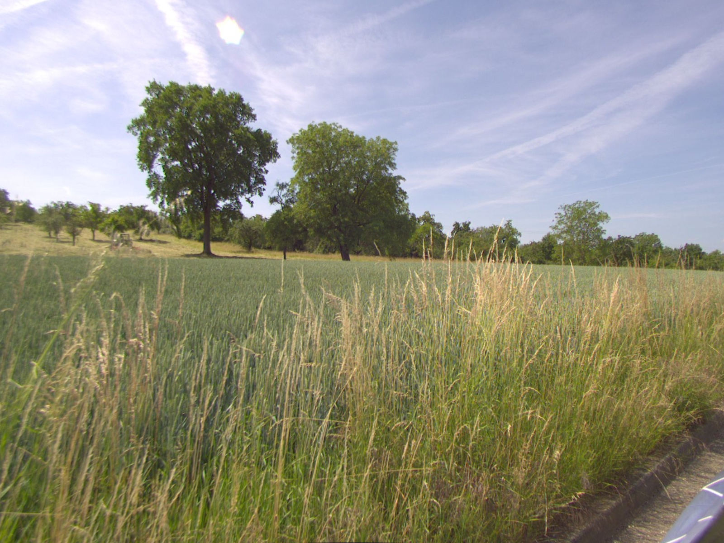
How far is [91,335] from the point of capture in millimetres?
3514

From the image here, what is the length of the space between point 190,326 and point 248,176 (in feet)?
163

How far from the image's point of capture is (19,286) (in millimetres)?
6682

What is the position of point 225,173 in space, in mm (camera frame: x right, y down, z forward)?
(-15379, -10622, 50090)

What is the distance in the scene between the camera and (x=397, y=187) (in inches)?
1918

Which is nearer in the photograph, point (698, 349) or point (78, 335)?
point (78, 335)

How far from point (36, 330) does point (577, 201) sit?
276ft

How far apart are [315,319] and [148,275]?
6.35 metres

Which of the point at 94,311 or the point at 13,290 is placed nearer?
the point at 94,311

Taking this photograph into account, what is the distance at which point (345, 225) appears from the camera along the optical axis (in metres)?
50.0

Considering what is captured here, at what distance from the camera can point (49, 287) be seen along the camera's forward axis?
6867mm

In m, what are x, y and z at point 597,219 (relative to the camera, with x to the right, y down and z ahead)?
(38.13, -8.07, 73.13)

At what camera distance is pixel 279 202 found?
50.7 metres

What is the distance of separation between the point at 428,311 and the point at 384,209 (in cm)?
4659

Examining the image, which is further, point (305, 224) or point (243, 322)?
point (305, 224)

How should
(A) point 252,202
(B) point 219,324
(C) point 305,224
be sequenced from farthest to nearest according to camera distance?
(A) point 252,202, (C) point 305,224, (B) point 219,324

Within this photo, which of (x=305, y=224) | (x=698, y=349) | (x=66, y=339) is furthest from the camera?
(x=305, y=224)

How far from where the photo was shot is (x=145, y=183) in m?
53.3

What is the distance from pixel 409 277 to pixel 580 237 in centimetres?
7387

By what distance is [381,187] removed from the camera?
51661 mm

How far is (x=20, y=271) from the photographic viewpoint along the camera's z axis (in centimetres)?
885

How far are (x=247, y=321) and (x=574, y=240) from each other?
3207 inches

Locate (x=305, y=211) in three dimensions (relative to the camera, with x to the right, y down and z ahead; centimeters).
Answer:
(-573, -586, 4548)
